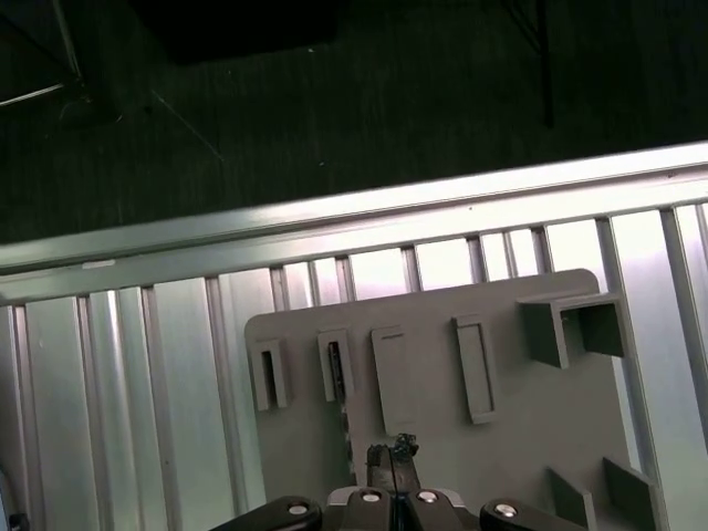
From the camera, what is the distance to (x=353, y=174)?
108.0 cm

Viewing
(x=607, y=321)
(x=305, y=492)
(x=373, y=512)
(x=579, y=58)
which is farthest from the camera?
(x=579, y=58)

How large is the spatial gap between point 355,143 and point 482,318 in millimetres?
918

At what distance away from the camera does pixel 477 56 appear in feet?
3.63

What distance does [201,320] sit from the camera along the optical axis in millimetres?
259

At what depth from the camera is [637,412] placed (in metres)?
0.26

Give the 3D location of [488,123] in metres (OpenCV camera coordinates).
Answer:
(0.336, -0.367, 1.089)

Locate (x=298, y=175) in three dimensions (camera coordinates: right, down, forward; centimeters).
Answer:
(-13.8, -23.5, 108.4)

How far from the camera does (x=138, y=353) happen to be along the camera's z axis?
258mm

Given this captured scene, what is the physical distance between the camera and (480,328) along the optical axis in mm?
240

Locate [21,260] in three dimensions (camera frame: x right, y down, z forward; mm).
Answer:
(-200, -6, 261)

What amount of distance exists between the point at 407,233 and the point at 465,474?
0.465 ft

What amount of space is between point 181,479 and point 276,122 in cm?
98.4

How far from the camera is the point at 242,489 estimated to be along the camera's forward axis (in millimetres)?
253

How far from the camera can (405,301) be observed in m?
0.25

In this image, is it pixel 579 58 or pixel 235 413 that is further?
pixel 579 58

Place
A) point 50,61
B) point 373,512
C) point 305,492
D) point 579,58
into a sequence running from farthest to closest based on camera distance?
point 579,58
point 50,61
point 305,492
point 373,512

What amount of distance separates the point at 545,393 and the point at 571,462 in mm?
42

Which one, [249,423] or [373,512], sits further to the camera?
[249,423]

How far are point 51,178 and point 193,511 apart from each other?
114.8 cm

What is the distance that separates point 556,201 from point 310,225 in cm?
15.0

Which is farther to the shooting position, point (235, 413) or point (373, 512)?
point (235, 413)

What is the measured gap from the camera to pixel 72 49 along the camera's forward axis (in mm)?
1071
